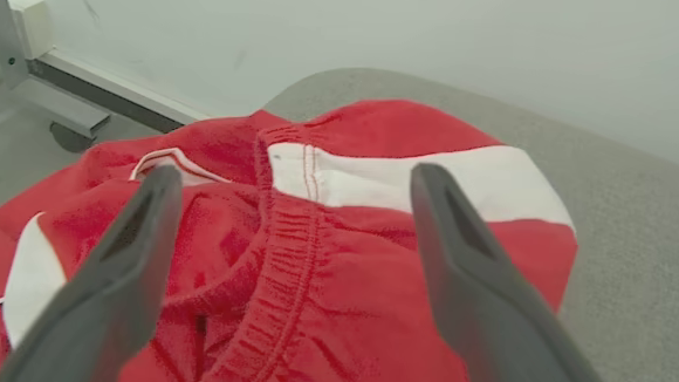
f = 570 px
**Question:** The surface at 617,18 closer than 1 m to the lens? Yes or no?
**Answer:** yes

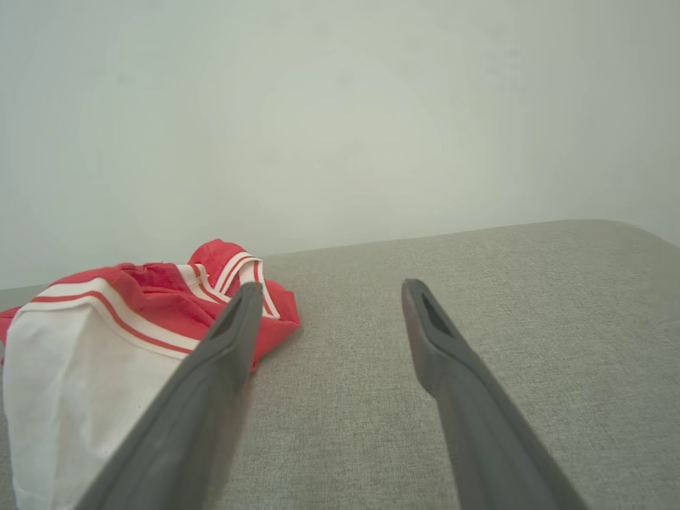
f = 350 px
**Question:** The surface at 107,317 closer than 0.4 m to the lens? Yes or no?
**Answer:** yes

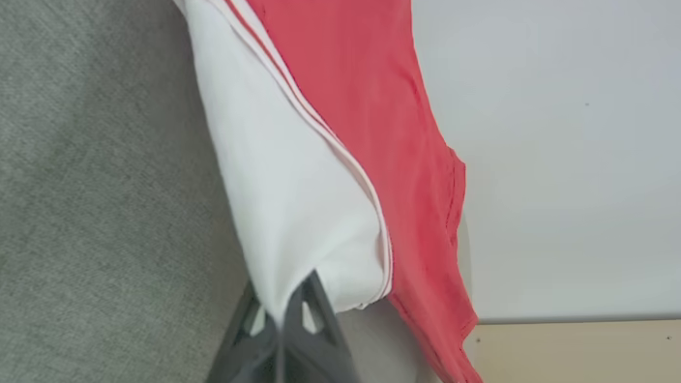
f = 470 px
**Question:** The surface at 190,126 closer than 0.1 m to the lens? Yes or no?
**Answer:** no

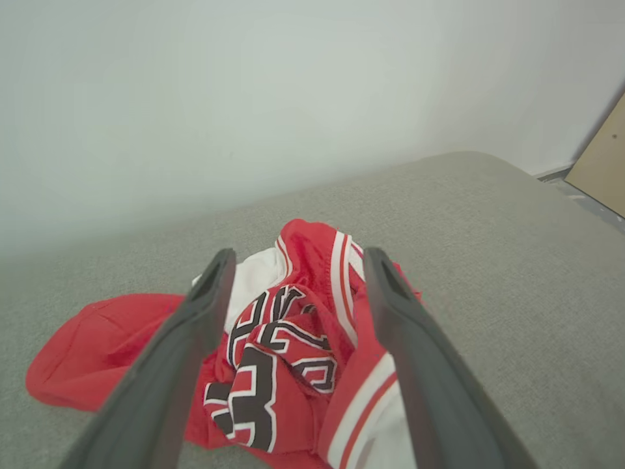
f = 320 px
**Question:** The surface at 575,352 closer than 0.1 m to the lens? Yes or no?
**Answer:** no

